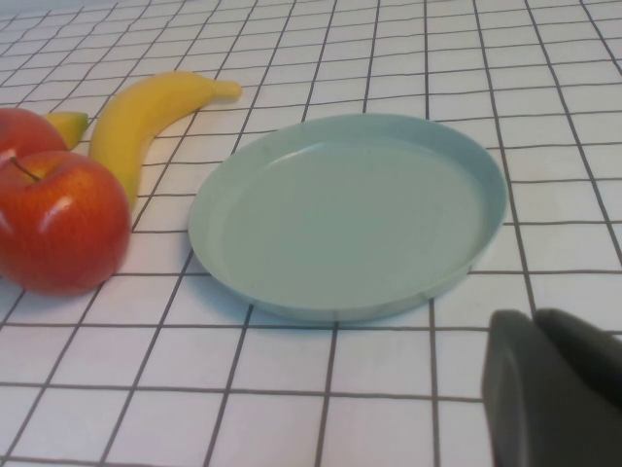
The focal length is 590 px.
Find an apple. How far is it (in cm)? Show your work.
Pixel: (65, 223)
Opposite edges: (65, 152), (65, 295)
Apparent size = 295 - 152 = 143 px
True size ≈ 8.0 cm
Depth = focal length * true size / apparent size = 590 * 8.0 / 143 = 33.0 cm
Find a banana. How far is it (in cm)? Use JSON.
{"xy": [146, 107], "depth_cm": 45.1}
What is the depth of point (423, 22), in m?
0.594
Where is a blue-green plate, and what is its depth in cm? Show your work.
Pixel: (344, 218)
Opposite edges: (191, 237), (506, 198)
Apparent size = sqrt((506 - 191)^2 + (237 - 198)^2) = 317 px
True size ≈ 18.6 cm
Depth = focal length * true size / apparent size = 590 * 18.6 / 317 = 34.6 cm
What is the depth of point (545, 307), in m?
0.296
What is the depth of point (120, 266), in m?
0.366
